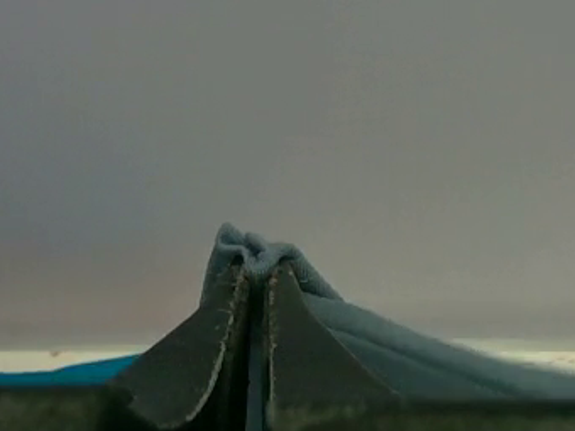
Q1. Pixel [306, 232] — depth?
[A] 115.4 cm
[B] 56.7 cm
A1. B

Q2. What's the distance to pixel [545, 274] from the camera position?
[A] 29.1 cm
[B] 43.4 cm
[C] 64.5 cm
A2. C

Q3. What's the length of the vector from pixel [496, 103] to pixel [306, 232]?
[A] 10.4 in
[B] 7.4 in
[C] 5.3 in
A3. B

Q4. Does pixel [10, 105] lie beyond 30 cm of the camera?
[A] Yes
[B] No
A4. A

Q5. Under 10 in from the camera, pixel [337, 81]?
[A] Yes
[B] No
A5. B

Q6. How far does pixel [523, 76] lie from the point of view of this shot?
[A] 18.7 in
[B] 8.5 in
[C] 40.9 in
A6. A

